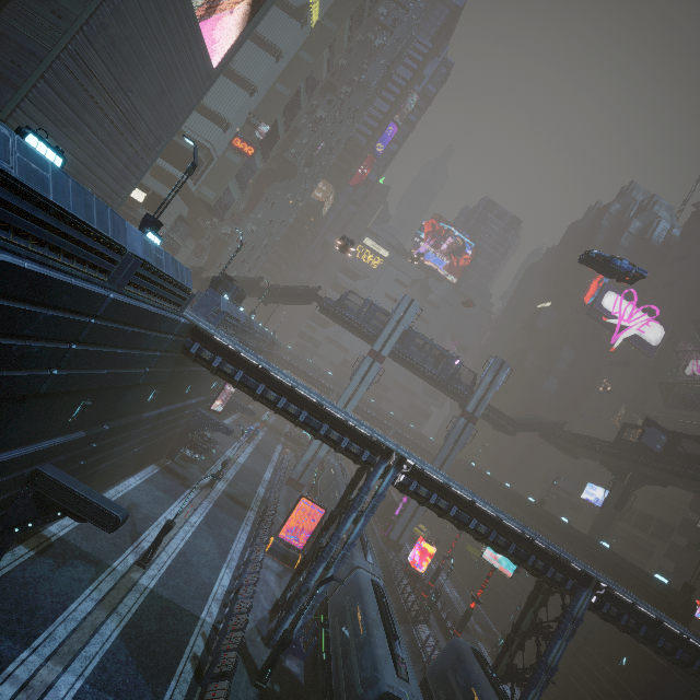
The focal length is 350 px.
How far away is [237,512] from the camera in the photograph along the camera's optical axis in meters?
28.9

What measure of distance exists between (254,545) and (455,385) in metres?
30.1

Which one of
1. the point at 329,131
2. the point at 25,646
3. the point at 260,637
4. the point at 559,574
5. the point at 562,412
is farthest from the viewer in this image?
the point at 562,412

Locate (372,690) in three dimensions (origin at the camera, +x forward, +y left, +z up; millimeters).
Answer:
(14328, -918, -13948)

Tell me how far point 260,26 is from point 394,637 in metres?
64.1

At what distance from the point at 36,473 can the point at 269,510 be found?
2151 cm

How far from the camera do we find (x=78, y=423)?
14000 millimetres

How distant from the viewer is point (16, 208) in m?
7.41

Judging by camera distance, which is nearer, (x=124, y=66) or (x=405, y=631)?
(x=124, y=66)

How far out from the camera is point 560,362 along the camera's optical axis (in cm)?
7844

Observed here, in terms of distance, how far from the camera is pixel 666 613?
2714cm

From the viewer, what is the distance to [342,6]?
50.1 metres

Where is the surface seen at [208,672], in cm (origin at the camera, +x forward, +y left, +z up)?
(1430, 579, -1316)

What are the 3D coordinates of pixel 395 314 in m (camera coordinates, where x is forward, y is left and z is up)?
(43.47, -5.64, 4.41)

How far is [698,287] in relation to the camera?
198ft

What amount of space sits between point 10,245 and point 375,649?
2154cm

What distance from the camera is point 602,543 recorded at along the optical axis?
36.2 meters

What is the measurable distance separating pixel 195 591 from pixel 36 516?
954 centimetres

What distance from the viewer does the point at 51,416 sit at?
12.1m

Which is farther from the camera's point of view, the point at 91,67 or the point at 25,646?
the point at 91,67

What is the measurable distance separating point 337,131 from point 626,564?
75983 millimetres

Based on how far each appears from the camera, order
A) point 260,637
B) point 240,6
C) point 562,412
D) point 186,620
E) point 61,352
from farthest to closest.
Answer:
point 562,412, point 240,6, point 260,637, point 186,620, point 61,352

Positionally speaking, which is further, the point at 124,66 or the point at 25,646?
the point at 124,66
